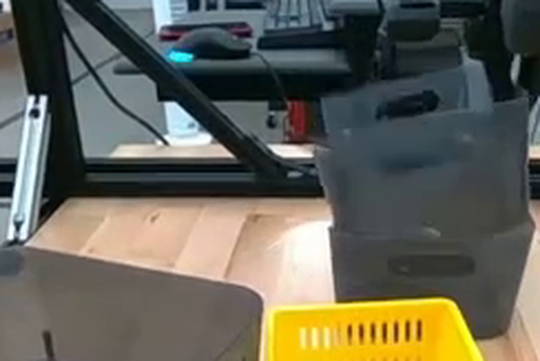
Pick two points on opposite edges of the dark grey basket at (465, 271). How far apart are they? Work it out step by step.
Physical size ~ 12.4 cm
Opposite edges: (335, 287), (521, 277)
Size in pixels = sqrt((521 - 335)**2 + (287 - 277)**2) = 186 px
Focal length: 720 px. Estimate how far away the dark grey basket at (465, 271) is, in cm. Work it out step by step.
Distance from the camera = focal length * physical size / size in pixels = 720 * 12.4 / 186 = 48.0 cm
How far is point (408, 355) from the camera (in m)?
0.430
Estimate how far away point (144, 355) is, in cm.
45.8
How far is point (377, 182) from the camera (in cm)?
44.5
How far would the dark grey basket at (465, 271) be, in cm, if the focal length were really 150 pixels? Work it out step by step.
Distance from the camera = focal length * physical size / size in pixels = 150 * 12.4 / 186 = 10.0 cm
